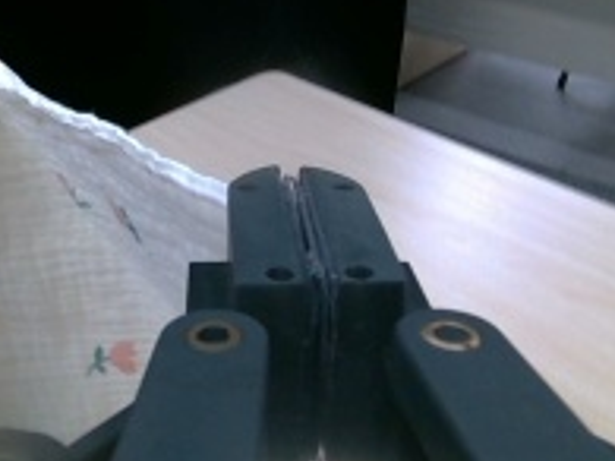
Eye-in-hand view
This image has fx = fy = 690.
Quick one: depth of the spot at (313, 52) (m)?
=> 1.41 meters
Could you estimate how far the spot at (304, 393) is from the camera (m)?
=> 0.08 meters
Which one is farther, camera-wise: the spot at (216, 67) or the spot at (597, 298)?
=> The spot at (216, 67)
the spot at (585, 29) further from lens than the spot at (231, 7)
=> Yes
